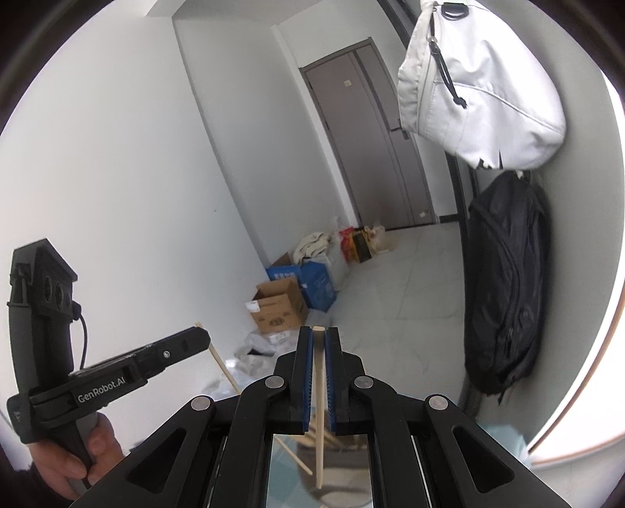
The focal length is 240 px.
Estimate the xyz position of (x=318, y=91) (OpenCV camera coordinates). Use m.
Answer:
(-0.007, -1.841, 1.962)

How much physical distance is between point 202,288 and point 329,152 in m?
1.880

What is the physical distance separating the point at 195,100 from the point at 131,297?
1.157 m

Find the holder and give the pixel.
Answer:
[340,489]

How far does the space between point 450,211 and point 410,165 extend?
589 millimetres

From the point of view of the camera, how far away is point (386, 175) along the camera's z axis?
7.153ft

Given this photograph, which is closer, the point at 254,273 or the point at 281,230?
the point at 254,273

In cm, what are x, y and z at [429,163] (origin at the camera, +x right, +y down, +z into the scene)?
(102.4, -100.5, 190.1)

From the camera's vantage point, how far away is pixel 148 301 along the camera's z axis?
2.736 ft

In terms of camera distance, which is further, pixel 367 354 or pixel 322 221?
pixel 322 221

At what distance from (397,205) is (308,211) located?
980 mm

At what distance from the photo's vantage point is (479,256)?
1.134 feet

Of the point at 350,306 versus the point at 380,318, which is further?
the point at 350,306

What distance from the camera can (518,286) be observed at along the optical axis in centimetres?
26.3

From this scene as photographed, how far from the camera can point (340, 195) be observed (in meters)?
2.444

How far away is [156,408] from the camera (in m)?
0.764

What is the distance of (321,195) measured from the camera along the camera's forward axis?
83.82 inches

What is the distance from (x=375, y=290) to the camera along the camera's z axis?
1527mm
